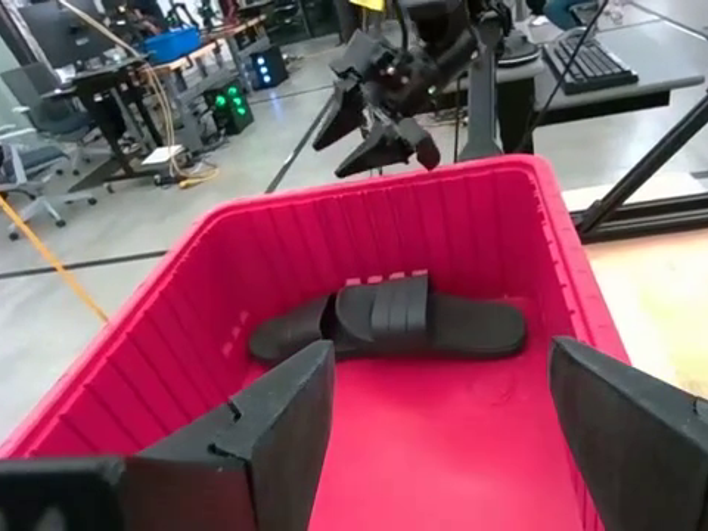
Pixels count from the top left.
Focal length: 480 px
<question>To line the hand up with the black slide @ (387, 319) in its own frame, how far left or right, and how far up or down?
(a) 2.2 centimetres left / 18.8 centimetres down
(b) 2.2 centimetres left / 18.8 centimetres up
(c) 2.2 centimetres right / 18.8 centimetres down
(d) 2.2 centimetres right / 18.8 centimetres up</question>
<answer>a</answer>
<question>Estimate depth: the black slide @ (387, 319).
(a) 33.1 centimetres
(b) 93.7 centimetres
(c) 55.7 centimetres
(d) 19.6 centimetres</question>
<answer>c</answer>
